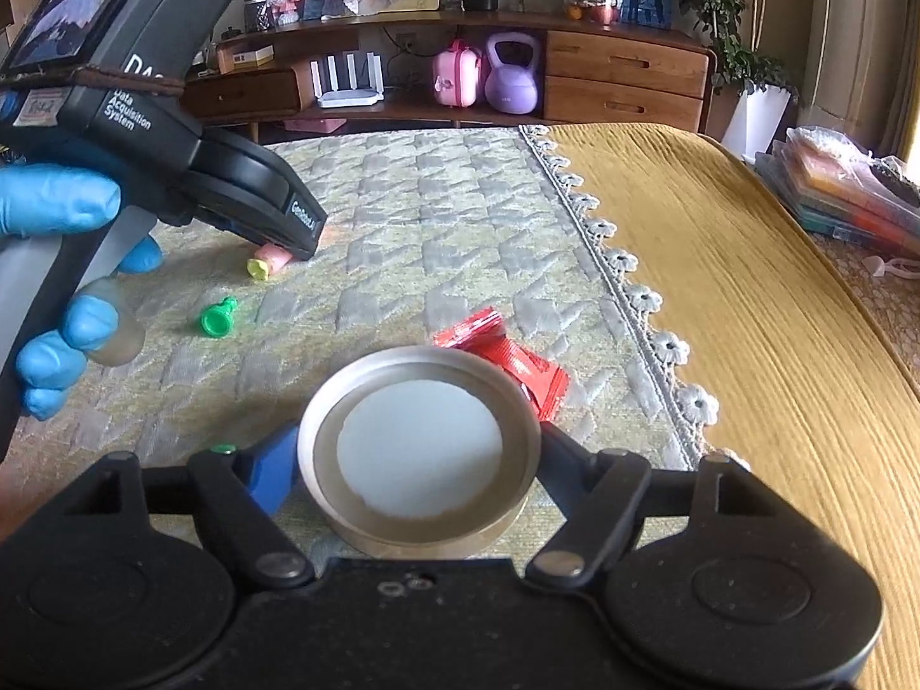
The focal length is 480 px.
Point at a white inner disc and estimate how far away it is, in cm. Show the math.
Position in the image: (419, 447)
Edge pixels: (342, 474), (496, 423)
Size in pixels = √((496 - 342)² + (474 - 423)²) = 162 px
True size ≈ 4.6 cm
Distance = focal length × true size / size in pixels = 480 × 4.6 / 162 = 13.6 cm
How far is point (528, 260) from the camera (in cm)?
25.5
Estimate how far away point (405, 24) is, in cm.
130.9
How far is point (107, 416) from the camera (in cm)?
18.7
